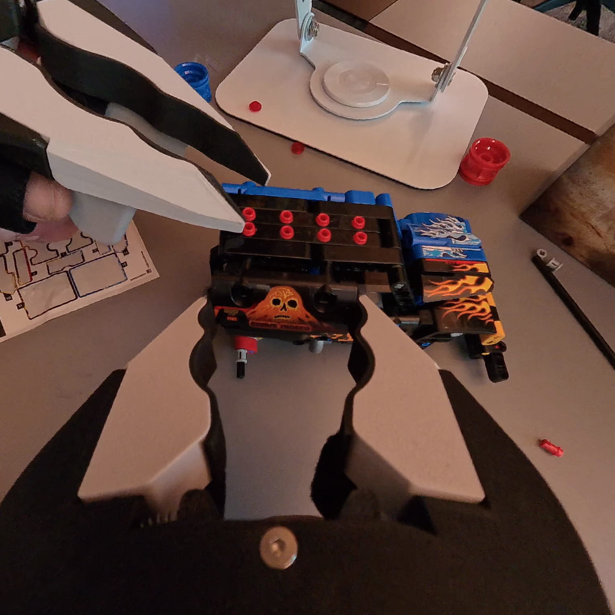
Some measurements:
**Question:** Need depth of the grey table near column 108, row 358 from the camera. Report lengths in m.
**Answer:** 0.189

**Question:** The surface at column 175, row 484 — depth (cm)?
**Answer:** 6.1

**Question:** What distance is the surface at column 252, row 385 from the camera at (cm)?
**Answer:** 19.3

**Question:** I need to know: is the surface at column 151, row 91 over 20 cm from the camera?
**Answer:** No.

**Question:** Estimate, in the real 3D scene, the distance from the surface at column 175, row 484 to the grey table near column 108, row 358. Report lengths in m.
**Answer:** 0.162

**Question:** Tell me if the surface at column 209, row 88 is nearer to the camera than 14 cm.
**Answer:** No.

